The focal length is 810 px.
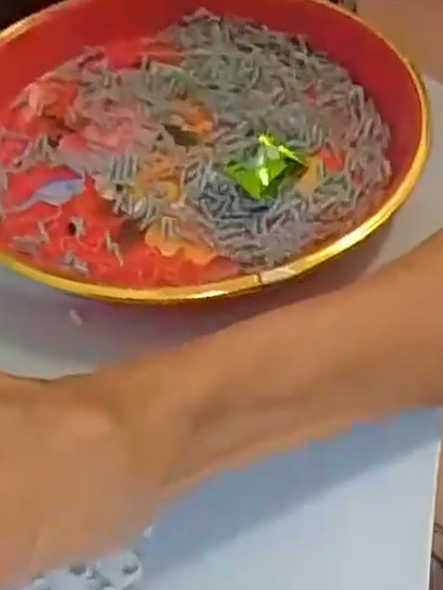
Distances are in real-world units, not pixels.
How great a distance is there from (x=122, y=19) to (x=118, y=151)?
0.092 m

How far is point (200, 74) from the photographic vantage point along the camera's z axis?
1.404 ft

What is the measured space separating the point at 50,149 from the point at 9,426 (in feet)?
0.743

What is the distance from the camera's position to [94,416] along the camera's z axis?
20.8 cm

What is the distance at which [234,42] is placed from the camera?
0.449 metres

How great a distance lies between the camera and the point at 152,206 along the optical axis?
1.208 feet

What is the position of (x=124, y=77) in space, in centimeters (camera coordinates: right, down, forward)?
(-5.0, -11.2, 43.3)

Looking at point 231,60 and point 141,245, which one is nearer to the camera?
point 141,245

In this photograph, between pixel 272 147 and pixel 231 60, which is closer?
pixel 272 147

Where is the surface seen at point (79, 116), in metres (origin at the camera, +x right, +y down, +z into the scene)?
(-0.070, -0.089, 0.418)

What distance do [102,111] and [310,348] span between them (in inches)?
8.60

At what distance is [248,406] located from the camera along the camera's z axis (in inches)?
9.42

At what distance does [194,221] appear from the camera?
1.179 feet

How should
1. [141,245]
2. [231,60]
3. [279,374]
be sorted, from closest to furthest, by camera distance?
1. [279,374]
2. [141,245]
3. [231,60]

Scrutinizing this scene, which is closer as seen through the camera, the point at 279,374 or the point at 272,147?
the point at 279,374

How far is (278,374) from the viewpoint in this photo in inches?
9.57

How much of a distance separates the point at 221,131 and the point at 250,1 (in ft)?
0.322

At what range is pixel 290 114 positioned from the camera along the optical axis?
0.406 meters

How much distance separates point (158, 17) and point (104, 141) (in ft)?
0.314

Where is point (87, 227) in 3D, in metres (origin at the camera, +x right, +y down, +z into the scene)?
(-0.058, -0.029, 0.362)

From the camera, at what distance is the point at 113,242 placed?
35.4 centimetres

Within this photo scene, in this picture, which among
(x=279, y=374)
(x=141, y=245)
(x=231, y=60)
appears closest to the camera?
(x=279, y=374)

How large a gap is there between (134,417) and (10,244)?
0.541ft
